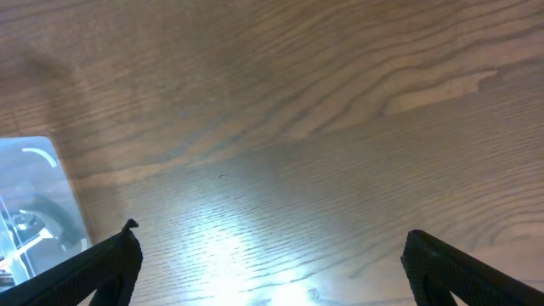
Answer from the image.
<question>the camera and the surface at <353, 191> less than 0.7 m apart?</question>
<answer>yes</answer>
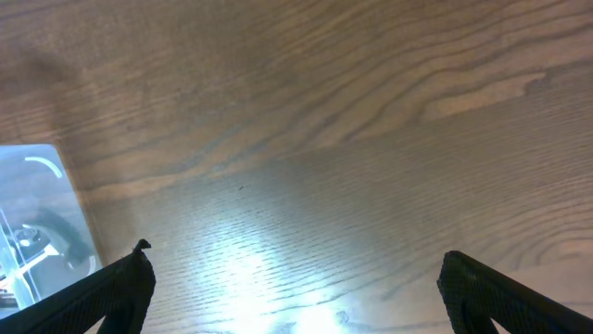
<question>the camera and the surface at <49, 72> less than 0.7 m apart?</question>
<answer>yes</answer>
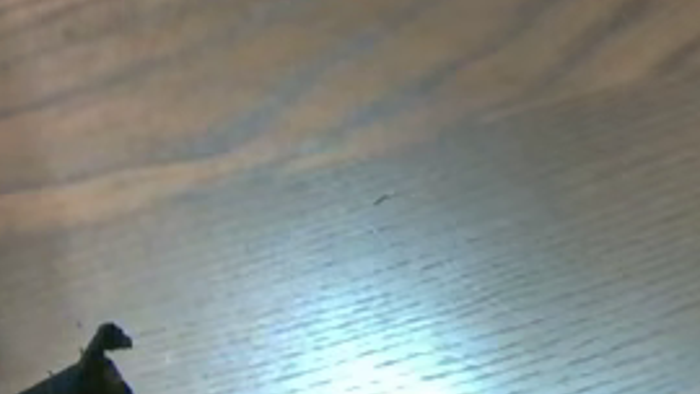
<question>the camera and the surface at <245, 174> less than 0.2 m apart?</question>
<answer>no</answer>
